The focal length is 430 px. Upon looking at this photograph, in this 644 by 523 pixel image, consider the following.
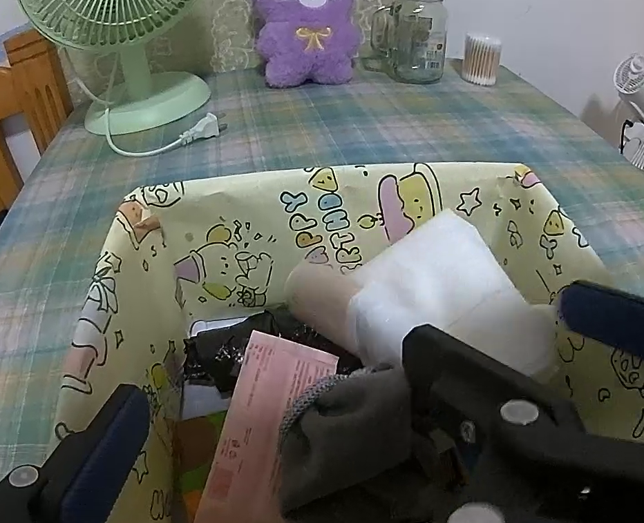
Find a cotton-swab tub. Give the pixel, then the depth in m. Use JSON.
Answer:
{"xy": [482, 58], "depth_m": 0.533}

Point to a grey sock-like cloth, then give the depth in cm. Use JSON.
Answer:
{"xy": [350, 447], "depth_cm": 10.9}

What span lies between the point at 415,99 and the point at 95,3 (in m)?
0.385

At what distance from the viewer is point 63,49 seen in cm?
47.9

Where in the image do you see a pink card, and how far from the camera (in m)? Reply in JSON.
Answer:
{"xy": [266, 412], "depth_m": 0.152}

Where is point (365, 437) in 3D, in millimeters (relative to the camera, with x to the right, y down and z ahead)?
(12, 48, 110)

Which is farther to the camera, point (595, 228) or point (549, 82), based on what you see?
point (549, 82)

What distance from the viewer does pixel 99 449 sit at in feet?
0.242

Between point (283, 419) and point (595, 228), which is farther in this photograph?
point (595, 228)

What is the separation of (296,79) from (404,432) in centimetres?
50.1

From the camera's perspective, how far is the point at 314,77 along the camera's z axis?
1.732 feet

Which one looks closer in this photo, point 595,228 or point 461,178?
point 461,178

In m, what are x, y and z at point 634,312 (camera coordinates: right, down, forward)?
(0.095, 0.015, 0.103)

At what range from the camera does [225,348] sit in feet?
0.591

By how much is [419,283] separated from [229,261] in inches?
3.59

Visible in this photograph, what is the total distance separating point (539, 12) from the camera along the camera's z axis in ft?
1.971

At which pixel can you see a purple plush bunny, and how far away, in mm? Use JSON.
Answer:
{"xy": [304, 12], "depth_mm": 469}

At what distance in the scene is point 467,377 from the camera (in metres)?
0.087

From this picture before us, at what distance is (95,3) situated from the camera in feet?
0.997

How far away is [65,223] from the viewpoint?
1.055 feet

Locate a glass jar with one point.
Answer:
(415, 29)

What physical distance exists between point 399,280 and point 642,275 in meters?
0.252
